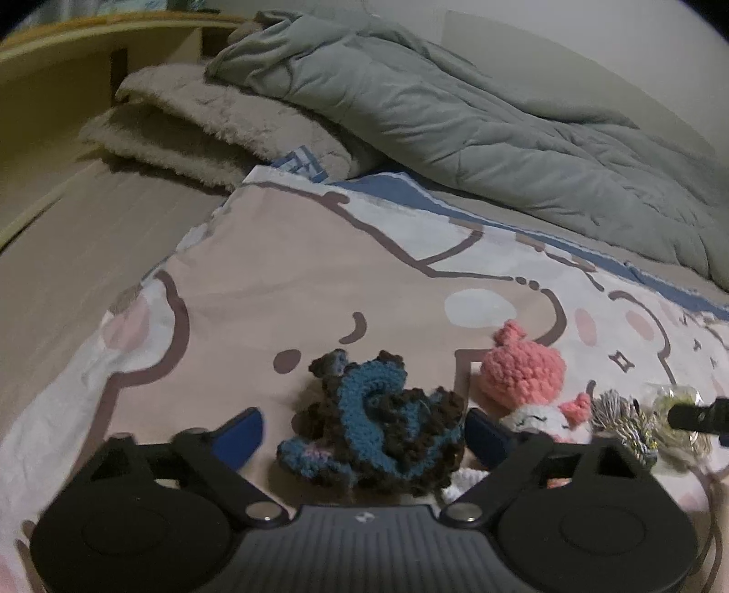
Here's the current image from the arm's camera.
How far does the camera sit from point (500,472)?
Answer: roughly 74 mm
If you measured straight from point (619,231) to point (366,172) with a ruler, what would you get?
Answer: roughly 476 mm
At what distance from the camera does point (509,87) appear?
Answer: roughly 635 mm
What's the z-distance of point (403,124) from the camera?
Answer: roughly 416 mm
